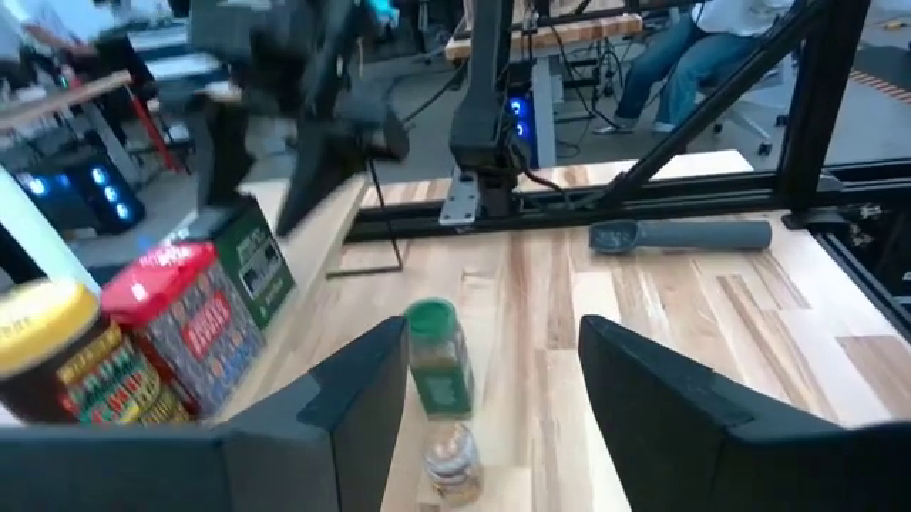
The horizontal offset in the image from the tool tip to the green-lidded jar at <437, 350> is 2.7 cm to the left.
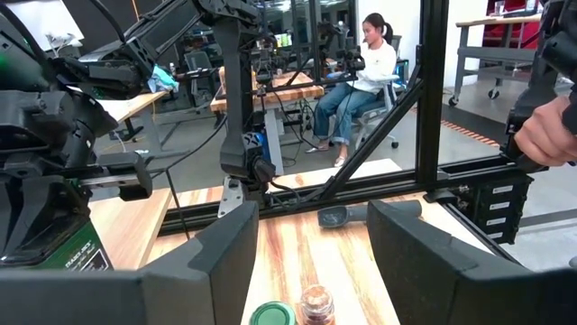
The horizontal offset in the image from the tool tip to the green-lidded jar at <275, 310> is 2.5 cm to the left.
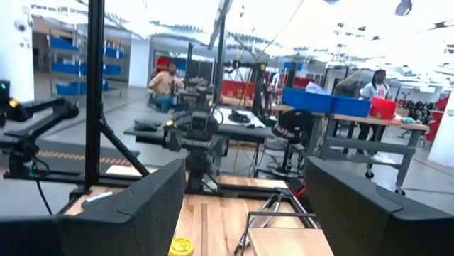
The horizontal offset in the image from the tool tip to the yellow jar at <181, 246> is 9.5 cm to the left.
